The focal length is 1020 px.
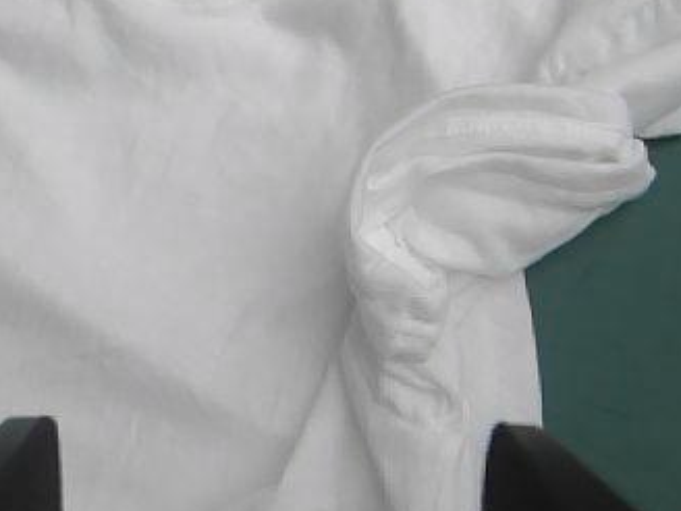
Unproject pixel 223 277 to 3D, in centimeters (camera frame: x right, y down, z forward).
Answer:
(-4.1, 0.8, 35.6)

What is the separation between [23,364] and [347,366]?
0.115 m

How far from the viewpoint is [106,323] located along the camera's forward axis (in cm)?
35.6

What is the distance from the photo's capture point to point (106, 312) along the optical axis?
356mm

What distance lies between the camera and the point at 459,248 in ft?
1.091

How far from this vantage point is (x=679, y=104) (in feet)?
1.124

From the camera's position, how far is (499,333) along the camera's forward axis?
1.140ft

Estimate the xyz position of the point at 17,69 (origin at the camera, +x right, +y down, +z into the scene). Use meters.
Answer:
(-0.119, -0.068, 0.368)

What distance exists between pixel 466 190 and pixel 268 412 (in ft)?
0.328

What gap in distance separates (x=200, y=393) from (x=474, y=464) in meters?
0.094

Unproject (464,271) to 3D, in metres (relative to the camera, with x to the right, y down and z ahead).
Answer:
(0.040, 0.005, 0.338)

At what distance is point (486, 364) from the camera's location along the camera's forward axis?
34.6cm

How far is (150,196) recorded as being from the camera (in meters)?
0.362

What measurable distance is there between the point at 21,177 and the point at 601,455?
221mm

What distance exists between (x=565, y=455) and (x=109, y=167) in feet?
0.913

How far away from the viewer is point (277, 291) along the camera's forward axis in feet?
1.161

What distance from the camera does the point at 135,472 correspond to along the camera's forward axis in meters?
0.349

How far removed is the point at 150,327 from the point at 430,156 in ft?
0.379
